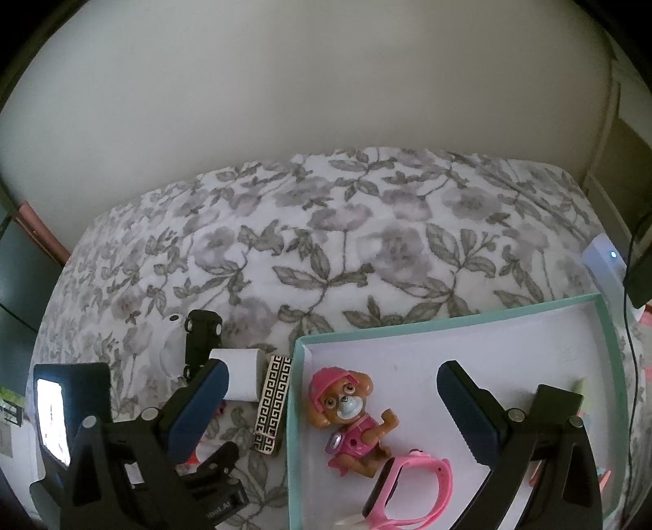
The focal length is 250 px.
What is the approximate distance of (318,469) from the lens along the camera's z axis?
0.148m

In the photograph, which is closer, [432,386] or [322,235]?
[432,386]

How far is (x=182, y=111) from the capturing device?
0.324m

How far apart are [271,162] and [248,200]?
0.316ft

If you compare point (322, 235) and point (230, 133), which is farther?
point (230, 133)

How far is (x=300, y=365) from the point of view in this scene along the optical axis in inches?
6.82

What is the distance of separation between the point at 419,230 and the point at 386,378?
0.467 ft

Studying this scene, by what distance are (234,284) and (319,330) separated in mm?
107

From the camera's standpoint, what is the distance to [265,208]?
0.303m

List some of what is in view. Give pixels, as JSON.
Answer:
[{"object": "teal tray", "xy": [611, 346]}]

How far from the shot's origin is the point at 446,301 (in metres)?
0.198

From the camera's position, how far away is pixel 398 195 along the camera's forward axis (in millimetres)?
271

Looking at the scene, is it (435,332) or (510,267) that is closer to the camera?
(435,332)

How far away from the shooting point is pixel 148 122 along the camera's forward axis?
1.082 feet

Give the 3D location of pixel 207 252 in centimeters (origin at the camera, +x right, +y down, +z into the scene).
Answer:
(-15.2, -4.3, 28.0)

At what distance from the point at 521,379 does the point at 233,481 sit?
8.59 inches

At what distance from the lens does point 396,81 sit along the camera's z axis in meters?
0.273

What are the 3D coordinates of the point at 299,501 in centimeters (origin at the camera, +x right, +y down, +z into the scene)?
(-2.1, 14.2, 12.1)
